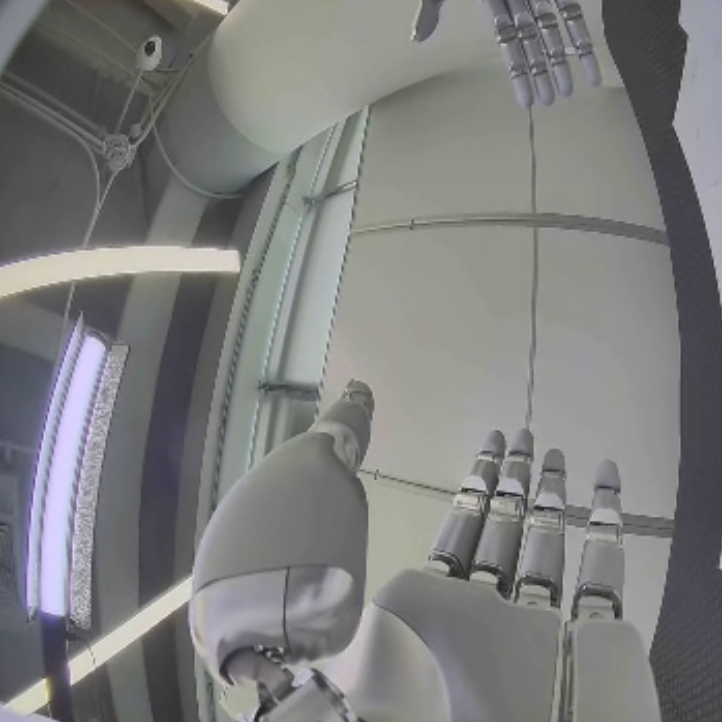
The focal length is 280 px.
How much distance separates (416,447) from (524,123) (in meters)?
1.156

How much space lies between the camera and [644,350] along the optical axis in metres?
0.534

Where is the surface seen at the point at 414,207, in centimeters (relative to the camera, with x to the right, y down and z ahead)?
(21.2, -52.9, 114.1)

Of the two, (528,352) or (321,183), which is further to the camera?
(321,183)

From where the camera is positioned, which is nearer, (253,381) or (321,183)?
(253,381)

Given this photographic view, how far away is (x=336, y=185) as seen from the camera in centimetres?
192.1

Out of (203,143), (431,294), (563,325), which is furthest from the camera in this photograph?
(203,143)

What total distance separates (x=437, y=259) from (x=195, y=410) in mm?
1269

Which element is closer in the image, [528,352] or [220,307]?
[528,352]

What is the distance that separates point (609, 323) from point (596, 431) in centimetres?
26.5

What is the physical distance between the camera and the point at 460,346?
2.815ft

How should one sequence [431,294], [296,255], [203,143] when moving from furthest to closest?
1. [296,255]
2. [203,143]
3. [431,294]

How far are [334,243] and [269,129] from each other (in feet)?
2.113

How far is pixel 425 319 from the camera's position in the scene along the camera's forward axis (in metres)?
0.955

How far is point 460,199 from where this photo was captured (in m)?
1.016

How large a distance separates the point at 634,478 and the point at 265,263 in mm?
1901

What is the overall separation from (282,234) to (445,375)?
1.432m

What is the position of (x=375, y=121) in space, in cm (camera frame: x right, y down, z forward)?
(4.0, -114.8, 149.7)

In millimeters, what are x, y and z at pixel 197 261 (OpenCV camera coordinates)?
(-771, -386, 1219)

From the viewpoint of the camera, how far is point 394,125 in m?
1.391

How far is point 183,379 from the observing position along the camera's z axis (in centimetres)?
150.5

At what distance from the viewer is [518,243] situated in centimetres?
83.2

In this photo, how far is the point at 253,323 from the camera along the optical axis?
155.0cm
